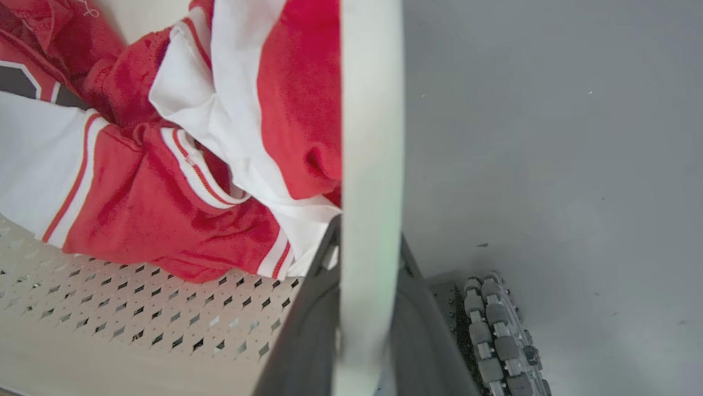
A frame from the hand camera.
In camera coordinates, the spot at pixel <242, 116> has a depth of 15.9 cm.
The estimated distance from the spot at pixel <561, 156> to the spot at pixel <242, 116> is 18.8 cm.
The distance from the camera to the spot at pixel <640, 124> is 19.9 cm.
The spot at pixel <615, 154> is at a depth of 20.7 cm.
